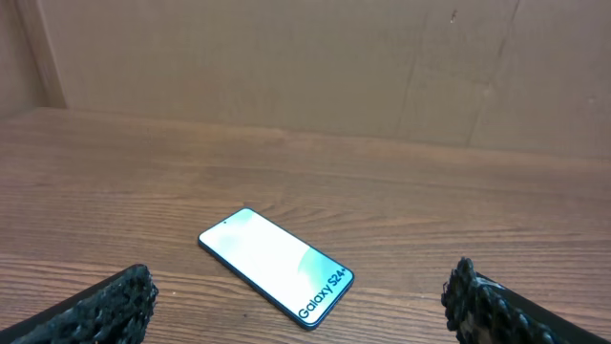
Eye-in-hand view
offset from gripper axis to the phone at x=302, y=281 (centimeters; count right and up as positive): (-0.4, -14.7)
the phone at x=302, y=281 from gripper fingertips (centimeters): 20.6
